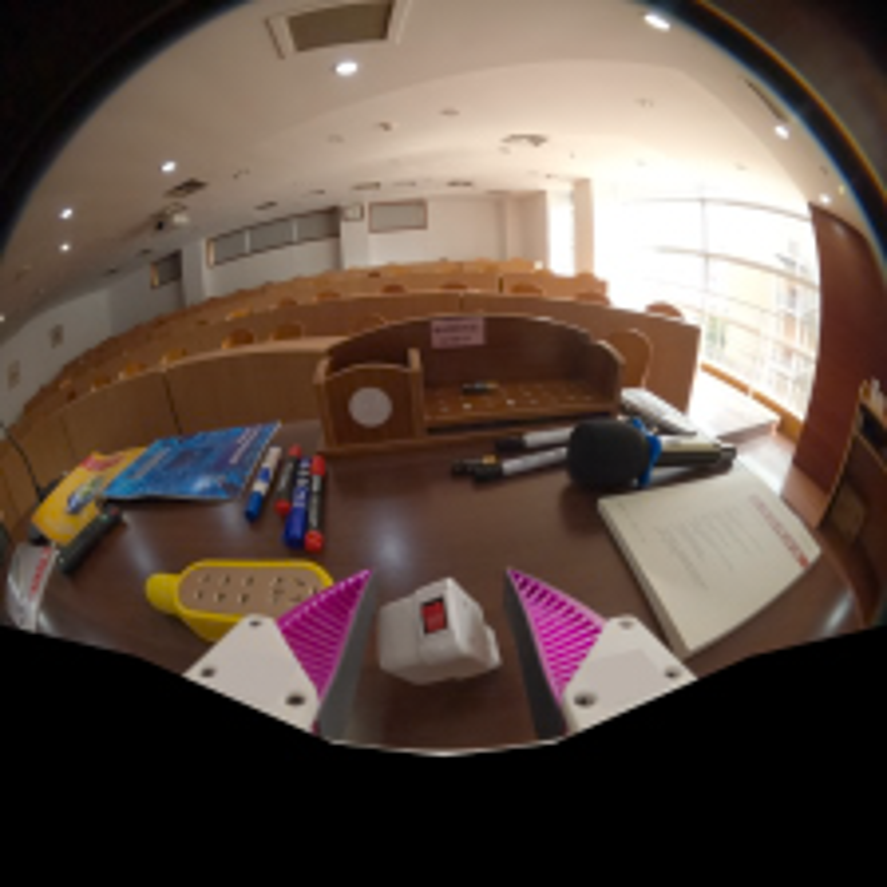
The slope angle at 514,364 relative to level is 87 deg.
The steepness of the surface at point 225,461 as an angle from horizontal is 2 deg.
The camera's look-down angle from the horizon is 29 deg.
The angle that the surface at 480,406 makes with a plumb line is 84 deg.
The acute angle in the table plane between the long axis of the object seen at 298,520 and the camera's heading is 13 deg.
